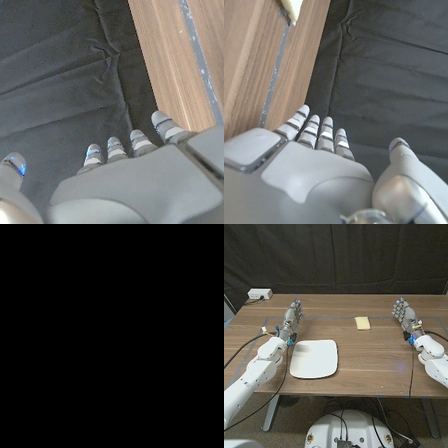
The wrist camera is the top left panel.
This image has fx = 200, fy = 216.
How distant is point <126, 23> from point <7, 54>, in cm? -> 33.4 cm
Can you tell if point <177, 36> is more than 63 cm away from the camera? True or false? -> false
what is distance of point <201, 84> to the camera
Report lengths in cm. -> 27.7 cm
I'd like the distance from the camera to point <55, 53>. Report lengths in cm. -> 53.0 cm
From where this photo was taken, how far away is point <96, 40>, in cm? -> 53.0 cm
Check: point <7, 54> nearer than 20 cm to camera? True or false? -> false
